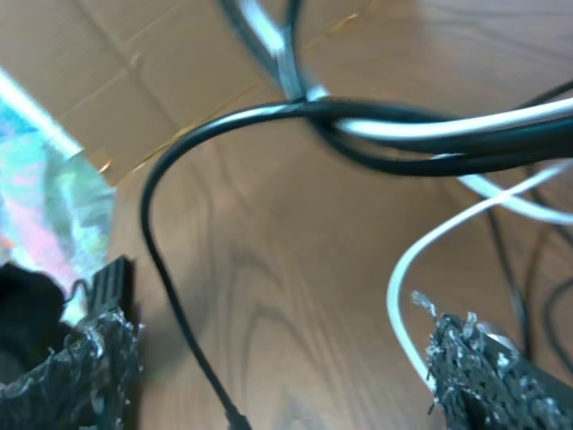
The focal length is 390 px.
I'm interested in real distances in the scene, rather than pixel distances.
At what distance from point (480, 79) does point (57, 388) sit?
21.07 inches

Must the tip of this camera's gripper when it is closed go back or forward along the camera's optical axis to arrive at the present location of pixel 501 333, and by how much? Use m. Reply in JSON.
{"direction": "forward", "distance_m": 0.176}

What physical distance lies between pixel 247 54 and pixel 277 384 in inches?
27.70

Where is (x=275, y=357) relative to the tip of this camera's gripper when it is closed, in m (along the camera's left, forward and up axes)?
(0.007, 0.254, -0.094)

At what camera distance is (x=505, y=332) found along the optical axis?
271mm

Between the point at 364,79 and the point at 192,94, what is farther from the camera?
the point at 192,94

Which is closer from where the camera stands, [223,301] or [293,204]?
[223,301]

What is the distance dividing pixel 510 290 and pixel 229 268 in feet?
0.965

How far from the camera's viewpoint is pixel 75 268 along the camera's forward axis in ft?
3.190

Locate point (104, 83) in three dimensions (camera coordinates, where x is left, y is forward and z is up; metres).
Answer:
(0.375, 0.781, 0.272)

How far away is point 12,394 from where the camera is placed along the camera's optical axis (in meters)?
0.059

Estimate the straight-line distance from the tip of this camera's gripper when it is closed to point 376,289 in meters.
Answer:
0.266

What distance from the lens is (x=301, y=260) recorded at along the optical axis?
1.364 ft

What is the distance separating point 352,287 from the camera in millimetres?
360

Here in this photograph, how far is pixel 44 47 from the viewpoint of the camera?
72.1 cm

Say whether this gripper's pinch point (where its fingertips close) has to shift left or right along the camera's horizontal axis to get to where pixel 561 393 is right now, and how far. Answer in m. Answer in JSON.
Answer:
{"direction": "right", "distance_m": 0.046}

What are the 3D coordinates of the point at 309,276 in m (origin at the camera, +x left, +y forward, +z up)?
(-0.024, 0.395, -0.062)

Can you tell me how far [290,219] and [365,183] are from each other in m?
0.099

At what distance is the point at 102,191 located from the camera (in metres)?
0.897

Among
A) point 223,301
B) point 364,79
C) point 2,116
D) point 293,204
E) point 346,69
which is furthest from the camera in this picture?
point 2,116

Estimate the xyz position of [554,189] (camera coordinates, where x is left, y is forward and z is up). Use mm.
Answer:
(-223, 327, 21)

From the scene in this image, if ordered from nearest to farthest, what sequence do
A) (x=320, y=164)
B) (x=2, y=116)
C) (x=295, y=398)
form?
(x=295, y=398) < (x=320, y=164) < (x=2, y=116)

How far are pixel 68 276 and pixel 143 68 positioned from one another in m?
0.566

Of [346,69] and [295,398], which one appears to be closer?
[295,398]

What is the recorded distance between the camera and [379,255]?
37.0 cm

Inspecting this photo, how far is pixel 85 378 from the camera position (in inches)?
2.73

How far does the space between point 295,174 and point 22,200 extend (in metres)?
0.688
